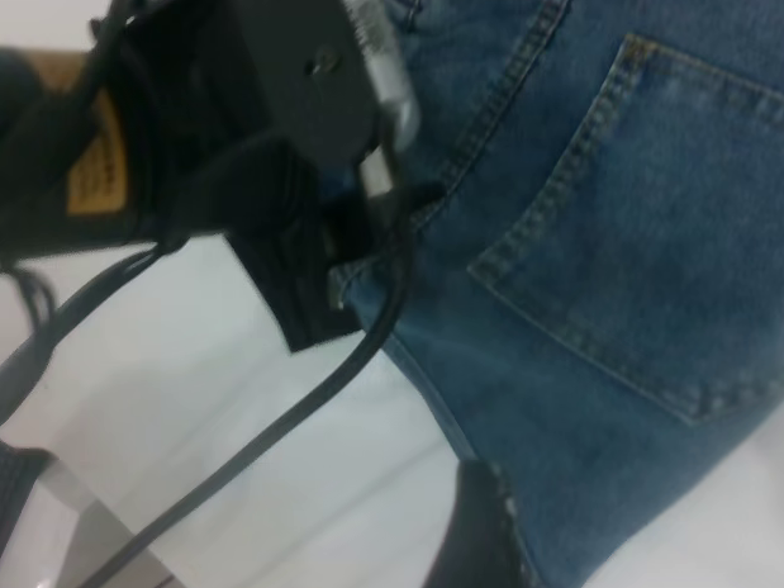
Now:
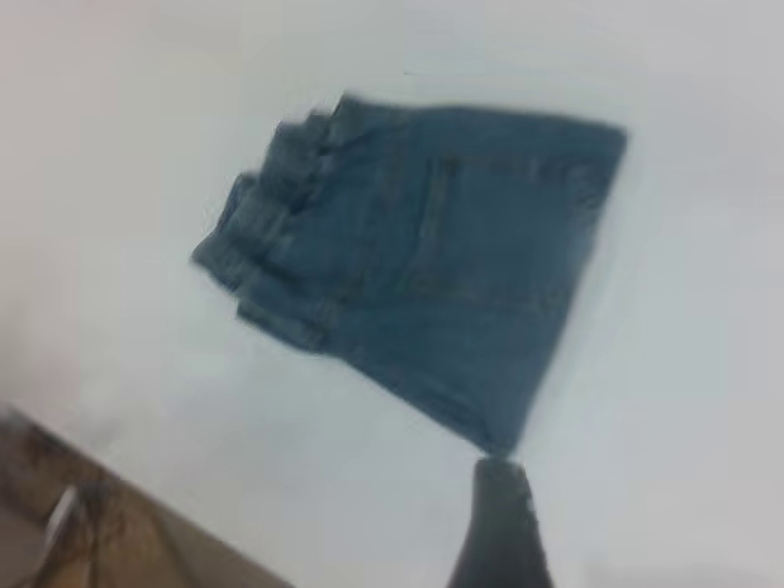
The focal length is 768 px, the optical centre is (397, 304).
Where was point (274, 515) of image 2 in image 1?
out of view
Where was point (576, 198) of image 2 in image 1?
out of view
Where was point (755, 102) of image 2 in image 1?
out of view
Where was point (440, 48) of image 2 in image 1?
out of view
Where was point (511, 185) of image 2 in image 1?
[714, 158]
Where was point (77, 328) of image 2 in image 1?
[120, 374]
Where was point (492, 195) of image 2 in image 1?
[675, 181]
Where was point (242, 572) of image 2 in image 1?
out of view
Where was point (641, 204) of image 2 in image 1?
out of view
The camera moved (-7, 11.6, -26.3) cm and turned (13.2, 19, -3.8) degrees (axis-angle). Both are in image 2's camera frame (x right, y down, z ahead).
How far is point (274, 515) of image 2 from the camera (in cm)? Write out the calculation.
Same point in image 1: out of view, so can't triangulate
Depth by eye: about 58.9 cm
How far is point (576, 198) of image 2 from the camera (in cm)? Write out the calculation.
Same point in image 1: out of view, so can't triangulate
Depth by eye: about 58.8 cm
